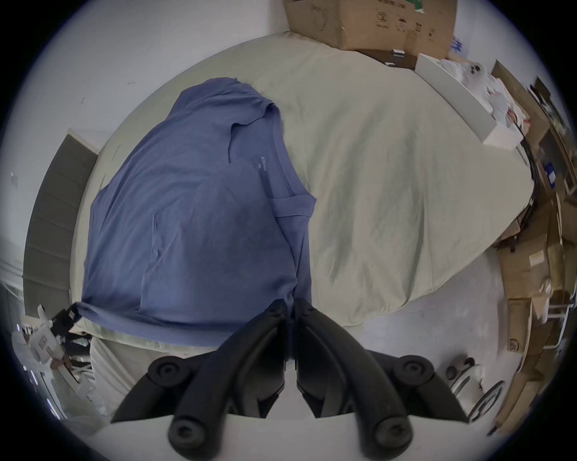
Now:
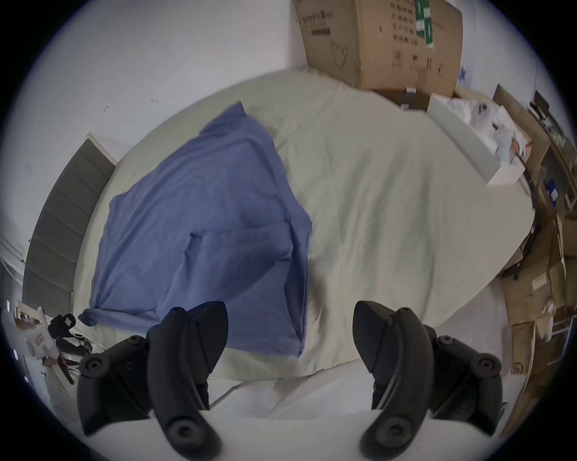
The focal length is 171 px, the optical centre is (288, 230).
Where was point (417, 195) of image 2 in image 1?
[400, 143]
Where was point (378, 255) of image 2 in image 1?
[354, 204]
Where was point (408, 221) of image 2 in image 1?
[390, 168]
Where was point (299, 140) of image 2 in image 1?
[270, 96]
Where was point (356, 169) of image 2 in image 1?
[329, 117]
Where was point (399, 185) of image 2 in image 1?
[379, 133]
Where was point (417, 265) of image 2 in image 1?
[402, 218]
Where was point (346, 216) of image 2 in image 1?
[316, 163]
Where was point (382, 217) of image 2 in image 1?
[358, 164]
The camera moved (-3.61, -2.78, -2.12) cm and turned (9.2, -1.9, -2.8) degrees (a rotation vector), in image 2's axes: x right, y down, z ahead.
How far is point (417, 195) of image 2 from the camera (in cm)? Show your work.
Match in image 1: (400, 143)
Lens distortion: too large to triangulate
Depth by eye ≈ 21.7 cm
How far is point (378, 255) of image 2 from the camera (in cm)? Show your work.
Match in image 1: (354, 204)
Lens distortion: too large to triangulate
Depth by eye ≈ 19.6 cm
